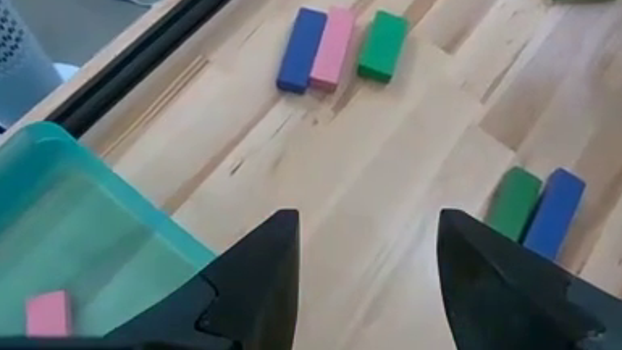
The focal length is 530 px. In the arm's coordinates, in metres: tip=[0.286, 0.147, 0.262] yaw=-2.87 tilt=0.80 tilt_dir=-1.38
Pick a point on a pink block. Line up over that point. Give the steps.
Pink block: at (49, 312)
Where the gripper would land: (312, 348)
Offset right in the image ≈ -0.170 m
Offset up in the image ≈ 0.018 m
Image right, in the arm's axes = (cos(yaw), sin(yaw)) = (cos(-2.87), sin(-2.87)) = (-0.963, -0.268)
Image up, in the arm's axes = (-sin(yaw), cos(yaw)) = (0.268, -0.963)
Move = offset right × image right + offset up × image up = -0.170 × (-0.963, -0.268) + 0.018 × (0.268, -0.963) = (0.169, 0.028) m
Target = tip + move = (0.286, 0.147) + (0.169, 0.028) = (0.455, 0.175) m
Length of the move = √(0.169² + 0.028²) = 0.171 m
Lined up already (within 0.02 m)? 0.171 ≥ 0.02, so no
